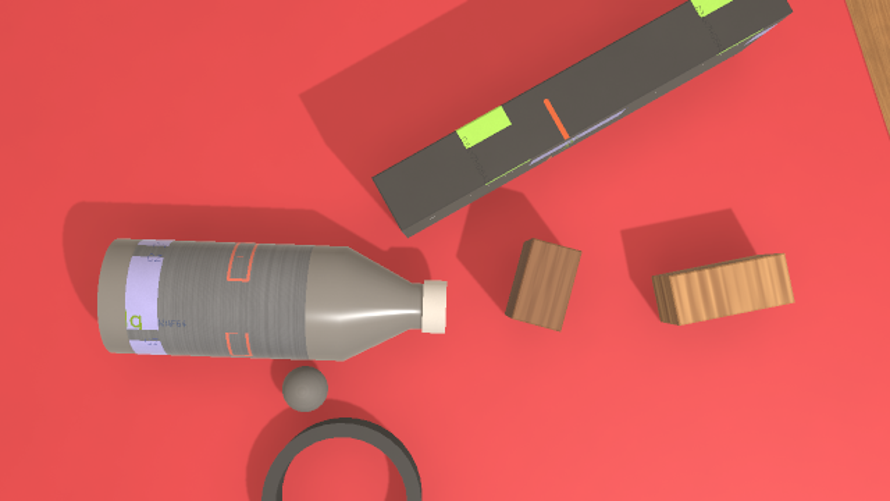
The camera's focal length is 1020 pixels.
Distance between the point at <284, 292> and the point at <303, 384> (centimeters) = 6.6
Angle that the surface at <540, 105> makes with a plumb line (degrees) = 90
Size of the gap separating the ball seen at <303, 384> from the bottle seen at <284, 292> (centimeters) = 0.9
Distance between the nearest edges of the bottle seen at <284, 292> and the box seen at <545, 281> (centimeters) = 3.6
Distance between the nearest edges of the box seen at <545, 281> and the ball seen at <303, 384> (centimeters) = 11.3
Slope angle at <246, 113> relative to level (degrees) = 0
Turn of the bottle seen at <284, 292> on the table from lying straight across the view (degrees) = 2
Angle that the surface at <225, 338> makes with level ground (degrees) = 40
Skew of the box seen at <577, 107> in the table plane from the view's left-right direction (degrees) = 29
